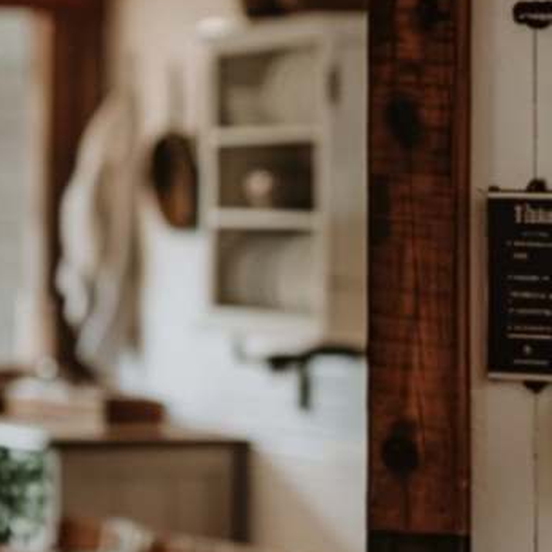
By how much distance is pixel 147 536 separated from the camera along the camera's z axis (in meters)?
6.24

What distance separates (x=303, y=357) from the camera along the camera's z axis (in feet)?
21.8

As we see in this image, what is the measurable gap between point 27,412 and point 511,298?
509cm

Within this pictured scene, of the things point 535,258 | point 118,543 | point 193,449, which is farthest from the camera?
point 193,449

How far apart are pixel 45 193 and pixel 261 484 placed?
1.65 meters

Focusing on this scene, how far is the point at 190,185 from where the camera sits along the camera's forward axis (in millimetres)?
7482

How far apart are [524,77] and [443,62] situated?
0.09 meters

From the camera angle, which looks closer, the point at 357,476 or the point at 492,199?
the point at 492,199

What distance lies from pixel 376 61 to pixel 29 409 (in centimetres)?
506

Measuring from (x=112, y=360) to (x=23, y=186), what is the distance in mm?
1753

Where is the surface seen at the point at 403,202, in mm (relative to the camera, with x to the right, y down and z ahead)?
(137, -79, 2655)

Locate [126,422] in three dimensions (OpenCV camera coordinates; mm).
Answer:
(-446, 437, 7361)

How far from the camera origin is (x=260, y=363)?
7002 millimetres

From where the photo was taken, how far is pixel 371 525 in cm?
269

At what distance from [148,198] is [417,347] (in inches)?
203

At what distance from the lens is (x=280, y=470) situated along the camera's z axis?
6.88 metres

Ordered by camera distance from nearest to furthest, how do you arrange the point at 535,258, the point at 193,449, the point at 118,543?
the point at 535,258 < the point at 118,543 < the point at 193,449

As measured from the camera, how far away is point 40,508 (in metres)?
4.92

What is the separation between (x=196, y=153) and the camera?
7.51m

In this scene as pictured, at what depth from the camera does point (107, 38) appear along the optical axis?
8.22m

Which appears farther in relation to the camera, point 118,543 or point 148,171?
point 148,171

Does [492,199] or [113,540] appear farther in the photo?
[113,540]

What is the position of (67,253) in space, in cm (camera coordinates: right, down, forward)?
(-67, -7, 799)
